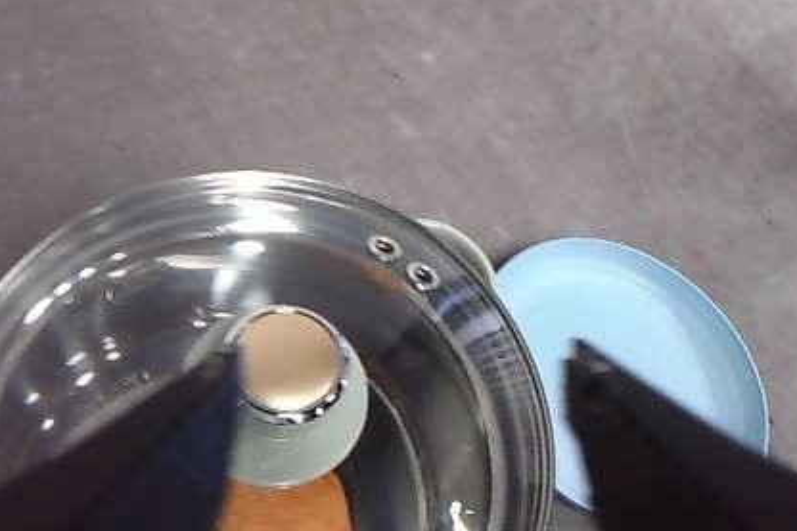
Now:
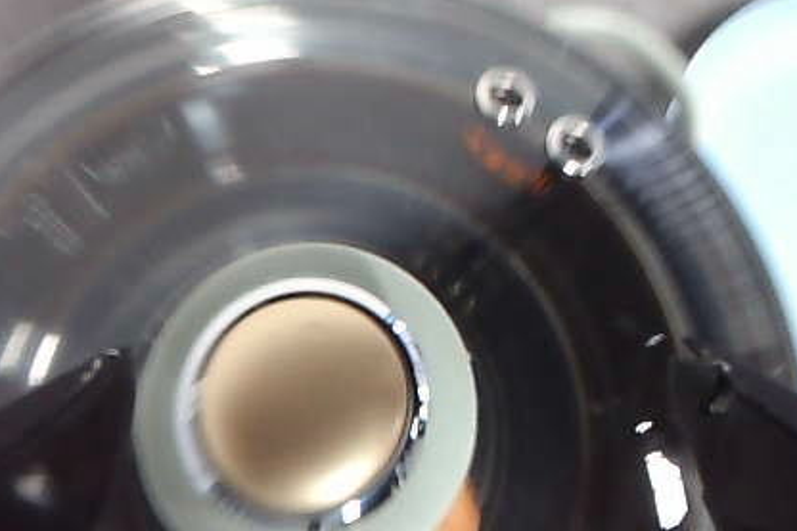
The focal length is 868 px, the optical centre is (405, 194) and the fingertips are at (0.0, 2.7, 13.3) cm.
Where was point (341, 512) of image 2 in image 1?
[295, 417]
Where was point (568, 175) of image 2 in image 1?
[419, 289]
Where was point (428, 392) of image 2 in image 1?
[346, 375]
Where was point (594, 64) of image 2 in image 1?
[437, 240]
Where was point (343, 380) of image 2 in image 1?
[305, 355]
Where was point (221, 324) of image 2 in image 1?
[244, 321]
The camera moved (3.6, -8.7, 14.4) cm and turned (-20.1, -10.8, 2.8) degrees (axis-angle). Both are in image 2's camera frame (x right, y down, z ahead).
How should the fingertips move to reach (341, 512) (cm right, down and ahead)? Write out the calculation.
In image 1: (295, 417)
Lens distortion: small
Corrected for the turn = (295, 417) rotated by (20.1, 10.8, -2.8) degrees = (465, 107)
Shift in y = 107 - 512 = -405 px
Pixels from centre = 107 - 194 = -87 px
Depth = (focal length * move down - pixels from centre * move ahead) / shift = (868 * (-8.7) - (-87) * 14.4) / (-405) = (-7551.6 - (-1252.8)) / (-405) = -6298.8 / (-405) = 15.6 cm
Right of the camera = (x - centre x) * depth / focal length = (341 - 405) * 15.6 / 868 = -1.2 cm
Down from the camera = (y - centre y) * depth / focal length = (512 - 194) * 15.6 / 868 = 5.7 cm
Offset = (right, down, depth) - fingertips = (-1.2, 5.7, 15.6) - (0.0, 2.7, 13.3) = (-1.2, 3.0, 2.3) cm
Between the fingers? no
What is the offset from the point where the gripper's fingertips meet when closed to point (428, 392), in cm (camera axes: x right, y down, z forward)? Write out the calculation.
In image 1: (346, 375)
Lens distortion: small
Corrected for the turn = (346, 375) rotated by (20.1, 10.8, -2.8) degrees = (513, 65)
Shift in y = 65 - 392 = -327 px
Pixels from centre = 65 - 194 = -129 px
Depth = (focal length * move down - pixels from centre * move ahead) / shift = (868 * (-8.7) - (-129) * 14.4) / (-327) = (-7551.6 - (-1857.6)) / (-327) = -5694 / (-327) = 17.4 cm
Right of the camera = (x - centre x) * depth / focal length = (428 - 405) * 17.4 / 868 = 0.5 cm
Down from the camera = (y - centre y) * depth / focal length = (392 - 194) * 17.4 / 868 = 4.0 cm
Offset = (right, down, depth) - fingertips = (0.5, 4.0, 17.4) - (0.0, 2.7, 13.3) = (0.5, 1.3, 4.1) cm
Between the fingers? no
